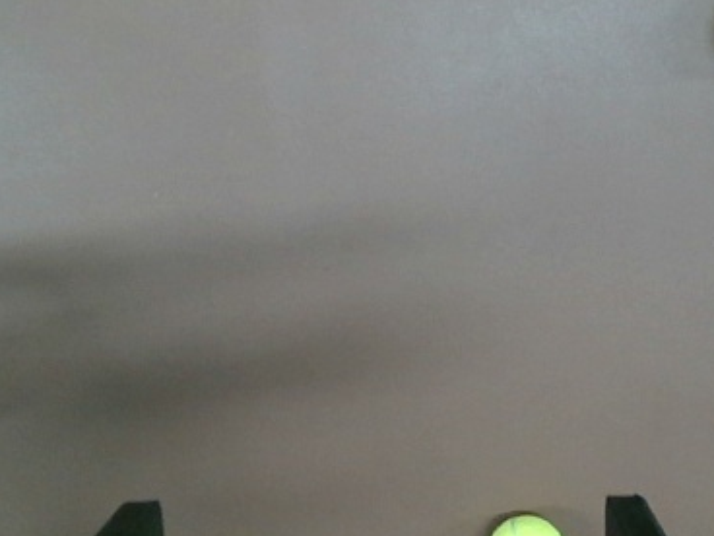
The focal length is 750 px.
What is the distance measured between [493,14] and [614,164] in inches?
6.22

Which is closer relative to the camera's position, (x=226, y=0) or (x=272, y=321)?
(x=226, y=0)

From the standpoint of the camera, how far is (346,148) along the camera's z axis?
62.3 centimetres

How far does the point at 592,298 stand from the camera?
63.1 cm

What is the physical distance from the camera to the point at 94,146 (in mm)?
642

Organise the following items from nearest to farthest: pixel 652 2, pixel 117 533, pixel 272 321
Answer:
pixel 117 533, pixel 652 2, pixel 272 321

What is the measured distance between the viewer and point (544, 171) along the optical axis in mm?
612

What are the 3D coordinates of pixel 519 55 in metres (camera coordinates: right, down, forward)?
(0.132, -0.173, 0.593)

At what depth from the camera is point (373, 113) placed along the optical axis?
614 mm

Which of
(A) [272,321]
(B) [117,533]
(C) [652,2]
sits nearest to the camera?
(B) [117,533]

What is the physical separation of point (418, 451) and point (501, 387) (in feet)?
0.311

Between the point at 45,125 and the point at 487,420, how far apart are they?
1.476 ft

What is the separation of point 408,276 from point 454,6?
22.5 cm

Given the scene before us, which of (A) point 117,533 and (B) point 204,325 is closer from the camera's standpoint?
(A) point 117,533

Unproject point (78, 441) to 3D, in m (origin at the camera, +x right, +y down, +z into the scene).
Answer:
(-0.245, 0.153, 0.700)

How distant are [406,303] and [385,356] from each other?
1.99 inches

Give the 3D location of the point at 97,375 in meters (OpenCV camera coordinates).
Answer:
(-0.224, 0.093, 0.685)

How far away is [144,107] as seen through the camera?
2.069ft

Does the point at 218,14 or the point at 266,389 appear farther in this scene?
the point at 266,389

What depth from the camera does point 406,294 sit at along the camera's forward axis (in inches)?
25.38

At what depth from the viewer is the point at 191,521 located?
0.708 m

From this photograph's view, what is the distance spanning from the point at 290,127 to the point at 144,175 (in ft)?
0.423

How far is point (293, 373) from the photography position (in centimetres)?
66.9
